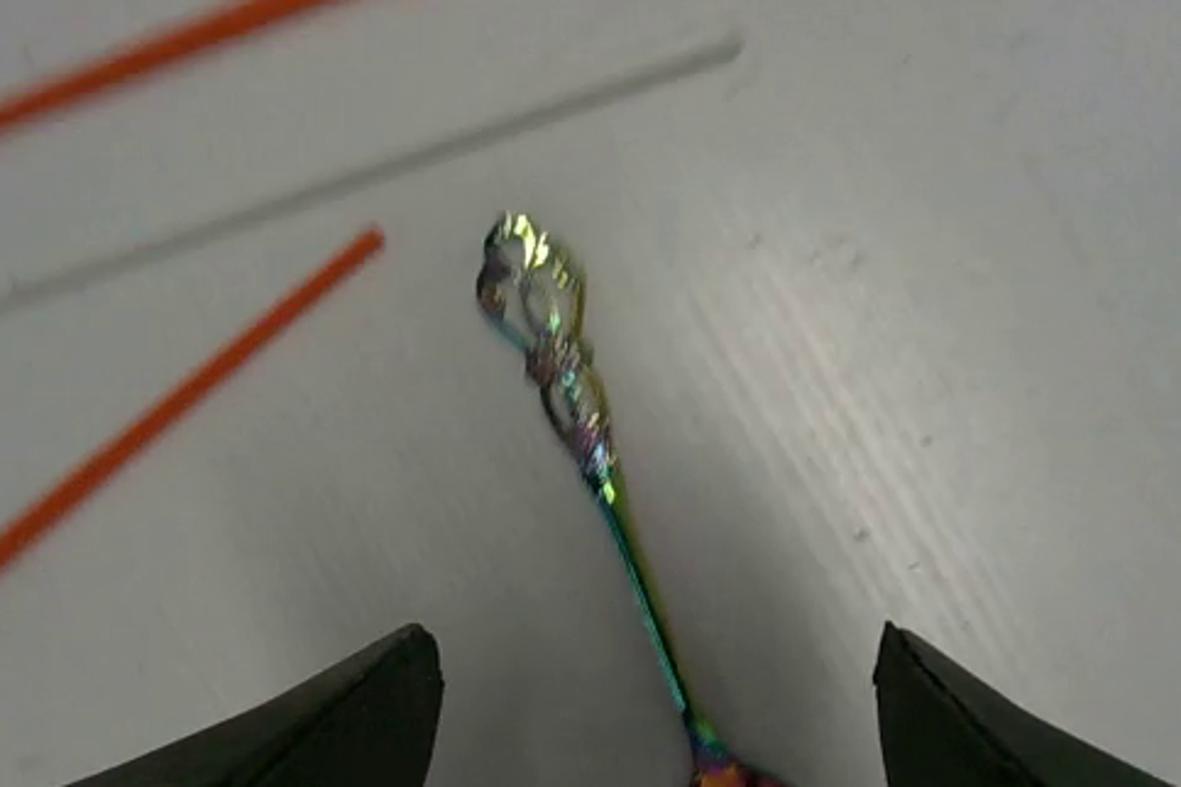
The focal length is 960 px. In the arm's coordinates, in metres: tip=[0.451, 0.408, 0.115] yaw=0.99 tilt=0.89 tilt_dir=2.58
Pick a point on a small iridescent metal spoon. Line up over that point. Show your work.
Small iridescent metal spoon: at (641, 600)
Spot straight below the gripper: (678, 608)
Error right in the image ≈ -0.009 m
Error up in the image ≈ 0.003 m
Image right, in the arm's axes = (cos(yaw), sin(yaw)) = (cos(0.99), sin(0.99)) = (0.549, 0.836)
Image up, in the arm's axes = (-sin(yaw), cos(yaw)) = (-0.836, 0.549)
Move = error right × image right + error up × image up = -0.009 × (0.549, 0.836) + 0.003 × (-0.836, 0.549) = (-0.007, -0.006) m
Target = tip + move = (0.451, 0.408) + (-0.007, -0.006) = (0.444, 0.402) m
Length of the move = √((-0.007)² + (-0.006)²) = 0.009 m
Lined up already (within 0.02 m)? 0.009 < 0.02, so yes
